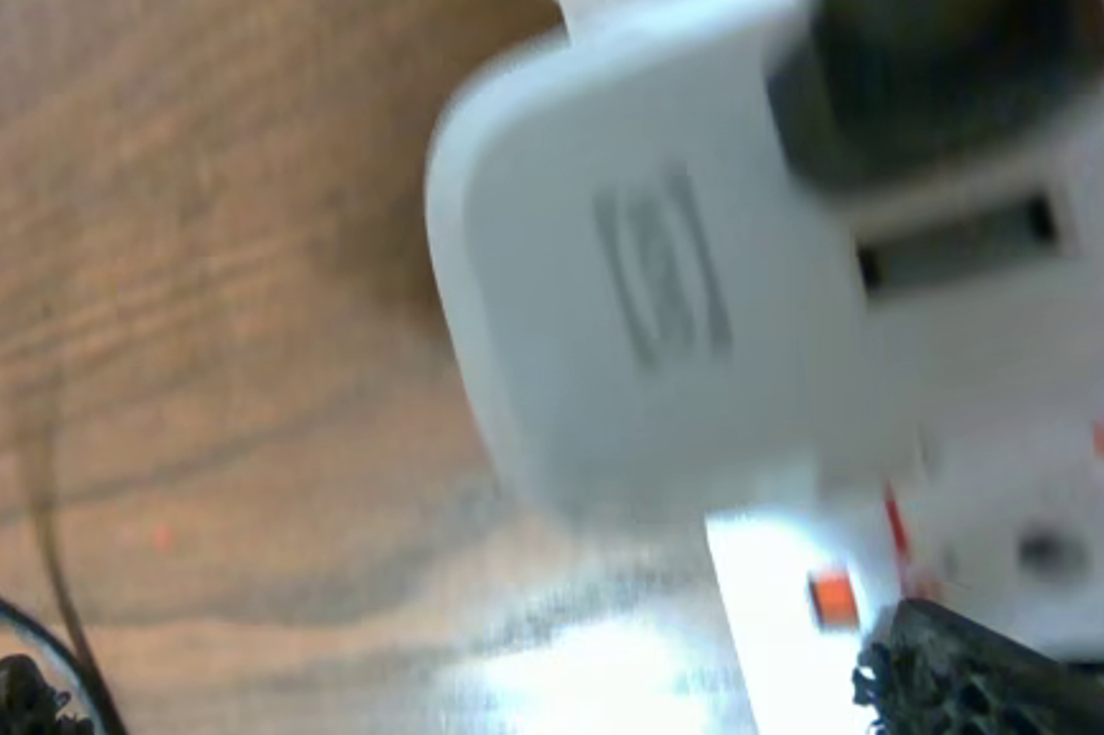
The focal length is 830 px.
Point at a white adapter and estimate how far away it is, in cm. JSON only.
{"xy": [728, 326], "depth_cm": 7.0}
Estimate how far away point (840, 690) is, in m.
0.103
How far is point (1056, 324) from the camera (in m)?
0.061
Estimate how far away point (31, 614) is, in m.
0.196
